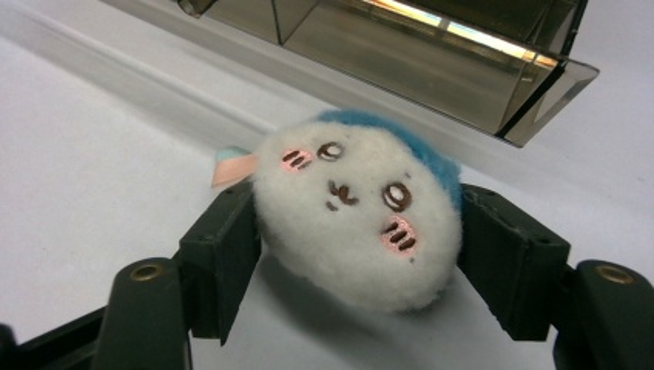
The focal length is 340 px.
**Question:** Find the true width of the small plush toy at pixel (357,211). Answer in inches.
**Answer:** 2.1

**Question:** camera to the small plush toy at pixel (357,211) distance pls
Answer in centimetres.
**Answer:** 7.4

